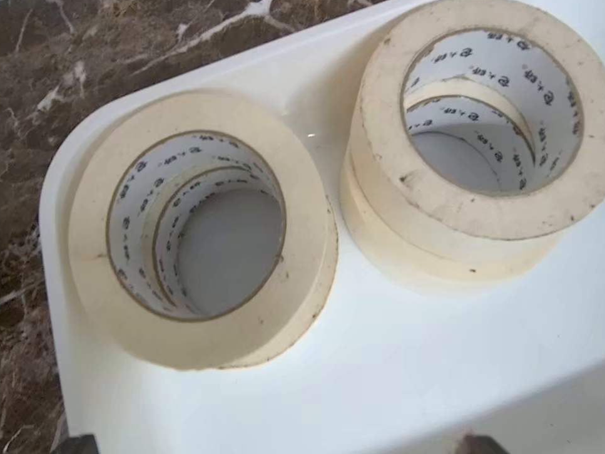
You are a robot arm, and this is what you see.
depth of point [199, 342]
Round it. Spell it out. Seventeen centimetres.
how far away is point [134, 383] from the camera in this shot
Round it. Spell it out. Twenty-one centimetres.
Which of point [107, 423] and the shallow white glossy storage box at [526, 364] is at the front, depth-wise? Point [107, 423].
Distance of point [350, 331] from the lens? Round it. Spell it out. Twenty-five centimetres.
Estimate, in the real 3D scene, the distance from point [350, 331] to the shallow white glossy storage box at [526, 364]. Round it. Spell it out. Ten centimetres.
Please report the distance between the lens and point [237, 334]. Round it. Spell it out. Seventeen centimetres.
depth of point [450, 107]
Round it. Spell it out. Twenty-five centimetres.
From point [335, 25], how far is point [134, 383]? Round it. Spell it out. Twenty centimetres.
